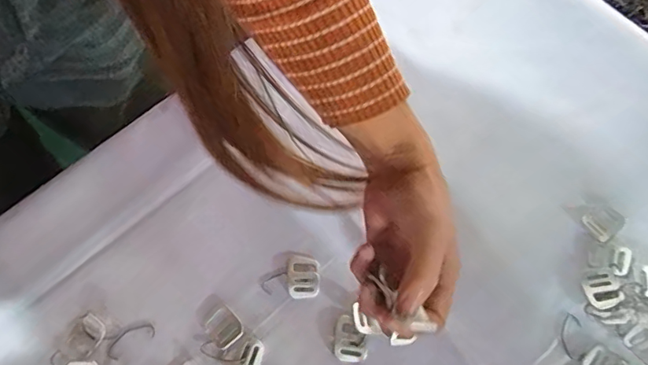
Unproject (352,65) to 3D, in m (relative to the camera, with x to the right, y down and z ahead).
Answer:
(0.017, -0.071, 0.308)

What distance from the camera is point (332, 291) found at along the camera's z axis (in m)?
0.41

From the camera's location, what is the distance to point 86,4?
401 mm

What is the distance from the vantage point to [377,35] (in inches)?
12.38

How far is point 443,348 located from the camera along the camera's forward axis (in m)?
0.39

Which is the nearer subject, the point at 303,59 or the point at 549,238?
the point at 303,59

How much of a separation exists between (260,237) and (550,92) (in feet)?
0.98

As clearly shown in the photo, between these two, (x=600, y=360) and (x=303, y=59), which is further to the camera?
(x=600, y=360)

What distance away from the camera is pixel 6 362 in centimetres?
39.2

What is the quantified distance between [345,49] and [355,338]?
21.8 cm

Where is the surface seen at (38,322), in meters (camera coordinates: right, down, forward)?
(-0.226, 0.111, 0.400)

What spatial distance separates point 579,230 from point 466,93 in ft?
0.52

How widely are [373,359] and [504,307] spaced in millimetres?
112

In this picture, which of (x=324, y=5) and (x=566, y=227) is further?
(x=566, y=227)

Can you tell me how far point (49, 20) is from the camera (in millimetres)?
397

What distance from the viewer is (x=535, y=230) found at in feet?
1.38

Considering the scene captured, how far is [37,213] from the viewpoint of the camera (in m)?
0.44

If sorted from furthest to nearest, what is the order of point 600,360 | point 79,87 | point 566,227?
point 79,87 → point 566,227 → point 600,360

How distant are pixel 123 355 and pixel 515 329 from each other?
12.04 inches

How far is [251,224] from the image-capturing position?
429mm

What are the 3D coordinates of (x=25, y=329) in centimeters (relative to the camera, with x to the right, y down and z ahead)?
(-23.6, 11.7, 40.0)

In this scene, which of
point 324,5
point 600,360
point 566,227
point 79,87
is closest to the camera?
point 324,5

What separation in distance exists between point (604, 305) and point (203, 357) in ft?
1.03
